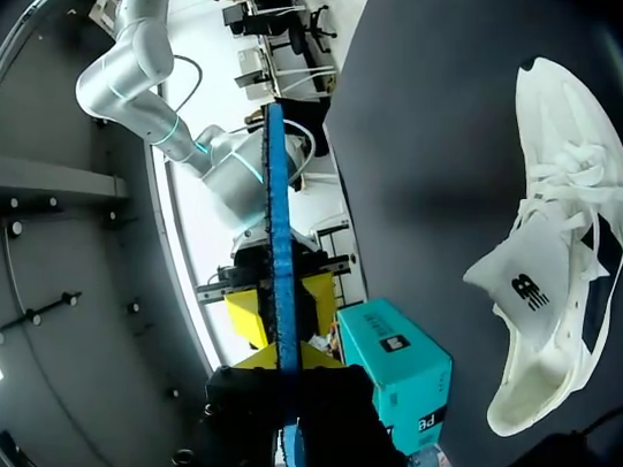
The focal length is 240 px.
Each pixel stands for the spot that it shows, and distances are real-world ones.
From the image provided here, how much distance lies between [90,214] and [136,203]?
0.710 meters

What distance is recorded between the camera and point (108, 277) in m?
2.160

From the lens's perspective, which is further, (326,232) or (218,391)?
(326,232)

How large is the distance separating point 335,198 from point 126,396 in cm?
364.3

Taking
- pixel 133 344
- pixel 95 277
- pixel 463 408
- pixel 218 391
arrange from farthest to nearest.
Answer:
1. pixel 133 344
2. pixel 95 277
3. pixel 463 408
4. pixel 218 391

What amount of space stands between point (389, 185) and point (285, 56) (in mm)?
3662

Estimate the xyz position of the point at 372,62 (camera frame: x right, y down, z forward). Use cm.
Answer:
(13.1, -35.0, 39.7)

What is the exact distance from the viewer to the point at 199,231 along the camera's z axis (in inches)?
122.07

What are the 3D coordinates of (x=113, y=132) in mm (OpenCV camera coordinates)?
(-2818, -1553, 2434)

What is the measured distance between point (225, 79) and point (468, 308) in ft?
13.038

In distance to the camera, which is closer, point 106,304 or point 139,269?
point 106,304

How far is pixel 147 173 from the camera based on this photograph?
8.585ft

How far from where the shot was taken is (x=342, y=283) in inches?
129.14

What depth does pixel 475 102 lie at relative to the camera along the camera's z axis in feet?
0.677

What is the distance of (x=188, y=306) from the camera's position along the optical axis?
278.2 centimetres

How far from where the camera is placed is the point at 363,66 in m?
0.439

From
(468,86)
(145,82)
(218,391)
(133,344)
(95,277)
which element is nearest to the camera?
(218,391)

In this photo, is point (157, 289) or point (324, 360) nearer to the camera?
point (324, 360)

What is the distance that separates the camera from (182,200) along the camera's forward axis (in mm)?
3046

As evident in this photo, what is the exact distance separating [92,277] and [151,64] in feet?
9.203

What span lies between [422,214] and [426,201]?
3.3 centimetres

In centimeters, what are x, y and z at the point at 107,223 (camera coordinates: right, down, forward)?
(-261.1, -18.2, 232.7)

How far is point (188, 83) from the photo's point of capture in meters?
2.883
